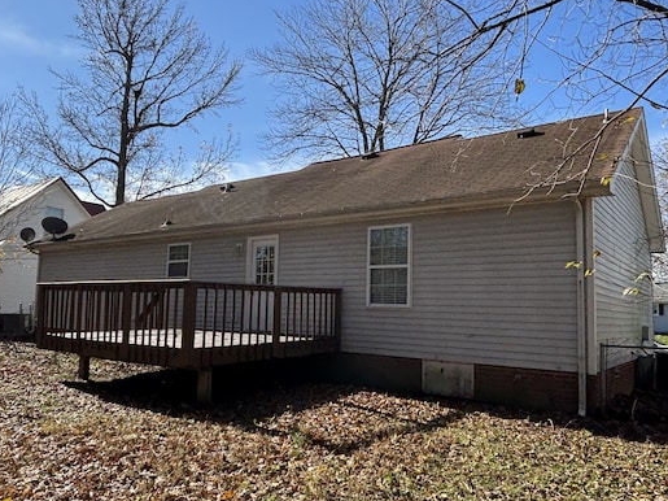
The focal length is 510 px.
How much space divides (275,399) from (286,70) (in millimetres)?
14514

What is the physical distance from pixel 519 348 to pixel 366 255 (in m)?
3.01

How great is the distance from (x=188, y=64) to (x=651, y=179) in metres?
19.5

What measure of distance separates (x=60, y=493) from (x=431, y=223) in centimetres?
639

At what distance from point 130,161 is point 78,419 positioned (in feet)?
63.2

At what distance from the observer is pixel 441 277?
835cm

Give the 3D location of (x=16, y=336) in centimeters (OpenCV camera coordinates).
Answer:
(-982, 267, 1534)

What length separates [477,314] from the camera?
26.0 feet

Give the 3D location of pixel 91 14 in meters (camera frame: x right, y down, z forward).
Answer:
(-10.62, -10.29, 22.23)

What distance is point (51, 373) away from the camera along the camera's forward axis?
912 cm

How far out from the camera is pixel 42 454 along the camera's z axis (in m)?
4.94

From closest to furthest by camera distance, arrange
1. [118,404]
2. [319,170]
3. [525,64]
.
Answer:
[525,64] < [118,404] < [319,170]

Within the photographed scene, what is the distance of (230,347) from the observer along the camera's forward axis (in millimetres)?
7259

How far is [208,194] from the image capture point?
14622mm

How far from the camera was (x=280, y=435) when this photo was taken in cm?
587

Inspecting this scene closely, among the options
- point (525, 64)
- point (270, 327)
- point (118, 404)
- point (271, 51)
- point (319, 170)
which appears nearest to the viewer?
point (525, 64)

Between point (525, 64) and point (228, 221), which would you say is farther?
point (228, 221)

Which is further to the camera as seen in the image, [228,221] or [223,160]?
[223,160]

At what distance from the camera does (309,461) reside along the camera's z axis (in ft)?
16.4

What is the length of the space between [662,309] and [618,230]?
34.3m

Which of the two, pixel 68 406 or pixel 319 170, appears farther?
pixel 319 170

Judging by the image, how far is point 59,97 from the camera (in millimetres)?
22198

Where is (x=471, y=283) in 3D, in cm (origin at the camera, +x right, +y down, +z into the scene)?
(214, 52, 802)
